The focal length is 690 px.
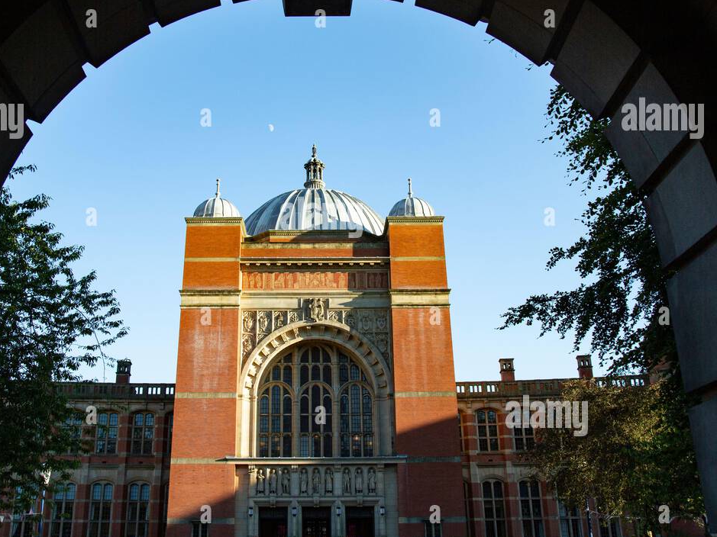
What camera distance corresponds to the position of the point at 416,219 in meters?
37.5

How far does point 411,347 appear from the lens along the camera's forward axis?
113 feet

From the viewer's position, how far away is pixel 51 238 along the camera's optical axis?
19.3m

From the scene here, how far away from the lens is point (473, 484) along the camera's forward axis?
42112 mm

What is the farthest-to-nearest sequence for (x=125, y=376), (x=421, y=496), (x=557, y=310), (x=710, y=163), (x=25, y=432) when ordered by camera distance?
(x=125, y=376) → (x=421, y=496) → (x=25, y=432) → (x=557, y=310) → (x=710, y=163)

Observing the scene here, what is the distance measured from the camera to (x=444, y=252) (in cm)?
3679

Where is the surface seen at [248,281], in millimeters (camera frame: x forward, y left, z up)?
(35607, 5754, -657)

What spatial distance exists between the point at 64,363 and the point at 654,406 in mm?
14541

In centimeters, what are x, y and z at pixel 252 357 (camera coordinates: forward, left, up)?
(3403, 530, -442)

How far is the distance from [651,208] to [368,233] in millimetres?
33017

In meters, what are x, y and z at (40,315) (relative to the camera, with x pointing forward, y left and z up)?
(18.15, 8.61, -1.27)

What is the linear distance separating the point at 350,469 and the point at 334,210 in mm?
19387

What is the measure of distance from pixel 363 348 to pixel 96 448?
60.5 feet

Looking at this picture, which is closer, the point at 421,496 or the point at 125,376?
the point at 421,496

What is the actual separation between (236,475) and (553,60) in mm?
30722

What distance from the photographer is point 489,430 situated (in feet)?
143

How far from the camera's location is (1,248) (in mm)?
17525

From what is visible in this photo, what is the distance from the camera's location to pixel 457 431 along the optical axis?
1311 inches

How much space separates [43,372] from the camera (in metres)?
17.4

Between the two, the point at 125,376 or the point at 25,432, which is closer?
the point at 25,432

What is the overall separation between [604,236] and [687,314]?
9.90 metres

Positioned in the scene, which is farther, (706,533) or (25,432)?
(706,533)

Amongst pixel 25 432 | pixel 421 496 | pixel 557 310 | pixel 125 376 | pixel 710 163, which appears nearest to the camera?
pixel 710 163
